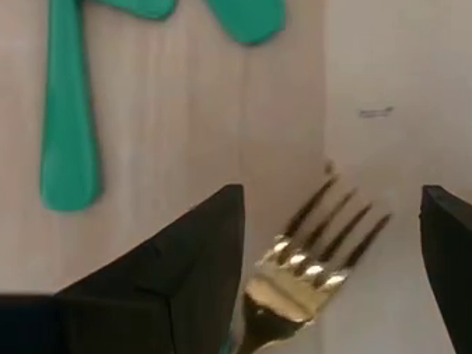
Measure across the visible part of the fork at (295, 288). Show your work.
Physical span ≈ 2.6 cm
Opposite edges: (259, 261), (322, 308)
Apparent span = √((322 - 259)² + (308 - 261)²) = 79 px
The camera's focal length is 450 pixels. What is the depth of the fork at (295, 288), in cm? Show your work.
Depth = focal length × physical span / apparent span = 450 × 2.6 / 79 = 14.8 cm
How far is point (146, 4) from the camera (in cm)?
15.7
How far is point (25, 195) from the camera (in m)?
0.16
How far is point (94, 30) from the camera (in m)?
0.16
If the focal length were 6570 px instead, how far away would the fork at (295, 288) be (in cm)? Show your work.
Depth = focal length × physical span / apparent span = 6570 × 2.6 / 79 = 216.2 cm
